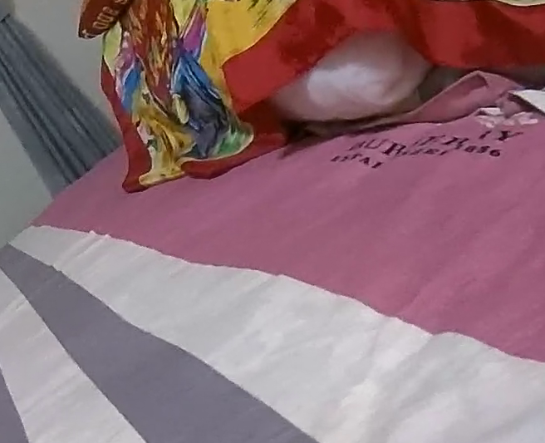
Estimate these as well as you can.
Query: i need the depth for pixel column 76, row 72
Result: Somewhere near 79.7 inches.
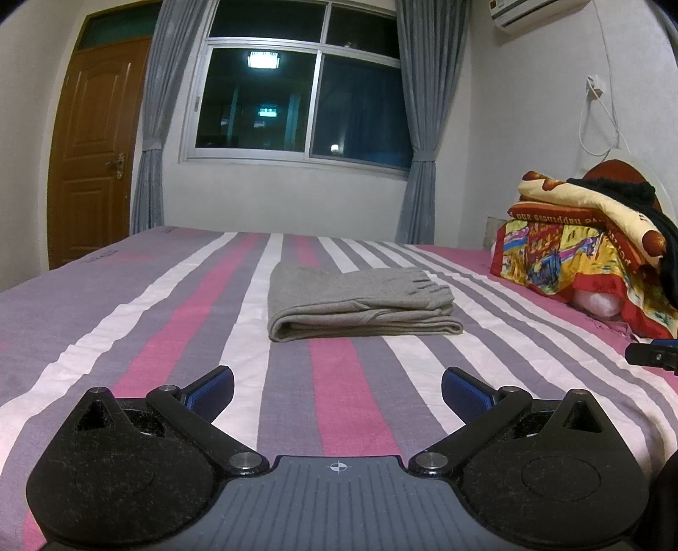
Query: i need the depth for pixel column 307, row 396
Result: Somewhere near 11.3 inches.
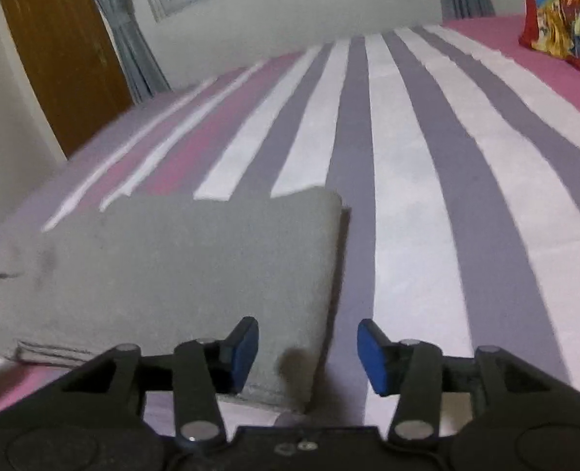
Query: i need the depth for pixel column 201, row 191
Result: Somewhere near 15.7 inches.
